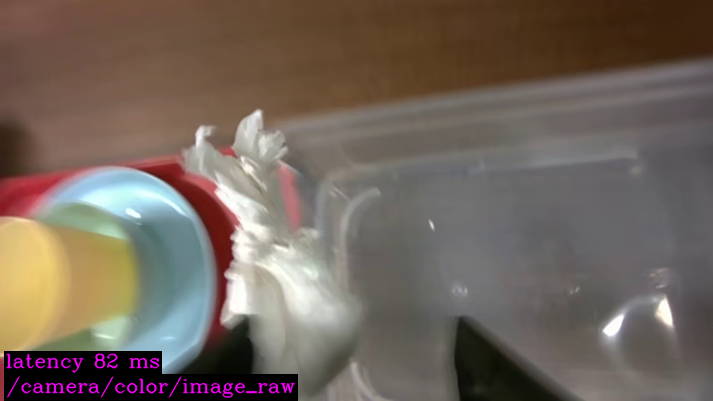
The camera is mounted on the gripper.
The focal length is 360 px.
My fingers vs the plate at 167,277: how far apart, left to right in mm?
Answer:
About 142 mm left, I think.
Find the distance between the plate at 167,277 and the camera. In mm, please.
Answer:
273 mm, roughly.
